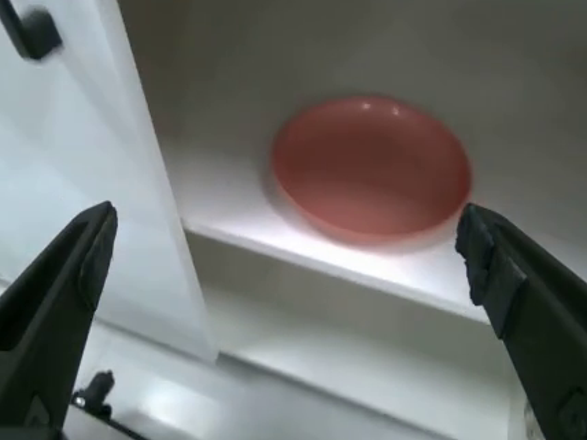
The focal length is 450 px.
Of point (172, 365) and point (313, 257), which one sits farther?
point (172, 365)

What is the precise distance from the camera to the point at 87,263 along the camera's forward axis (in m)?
0.095

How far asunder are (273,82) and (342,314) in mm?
316

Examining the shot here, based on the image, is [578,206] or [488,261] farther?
[578,206]

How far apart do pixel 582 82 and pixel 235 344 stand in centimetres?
48.2

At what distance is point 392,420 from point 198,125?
491 mm

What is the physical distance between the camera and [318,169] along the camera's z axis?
0.374m

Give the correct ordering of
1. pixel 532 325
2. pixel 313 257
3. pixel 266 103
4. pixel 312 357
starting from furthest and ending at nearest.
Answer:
pixel 312 357 > pixel 266 103 > pixel 313 257 > pixel 532 325

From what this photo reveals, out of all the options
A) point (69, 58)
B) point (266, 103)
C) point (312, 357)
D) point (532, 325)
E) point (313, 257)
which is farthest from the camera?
point (312, 357)

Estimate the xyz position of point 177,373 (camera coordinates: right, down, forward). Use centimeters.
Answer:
(-18.0, 24.0, 67.3)

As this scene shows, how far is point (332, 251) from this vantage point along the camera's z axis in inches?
13.52

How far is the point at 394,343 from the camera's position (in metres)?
0.579

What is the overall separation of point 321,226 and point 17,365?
284 millimetres

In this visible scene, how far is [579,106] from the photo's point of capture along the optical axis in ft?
1.397

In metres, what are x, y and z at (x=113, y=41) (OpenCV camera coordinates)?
(-0.092, -0.091, 0.222)

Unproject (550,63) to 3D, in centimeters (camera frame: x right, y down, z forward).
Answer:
(25.3, -15.5, 46.1)

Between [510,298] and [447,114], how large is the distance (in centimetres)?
36.1

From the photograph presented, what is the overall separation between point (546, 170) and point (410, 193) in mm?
121

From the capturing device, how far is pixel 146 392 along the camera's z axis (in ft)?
2.156

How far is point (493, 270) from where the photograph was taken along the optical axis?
10.7 cm

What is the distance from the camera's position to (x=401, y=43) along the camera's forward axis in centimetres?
48.9

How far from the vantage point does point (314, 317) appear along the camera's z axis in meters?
0.599

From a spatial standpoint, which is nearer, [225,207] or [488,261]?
[488,261]
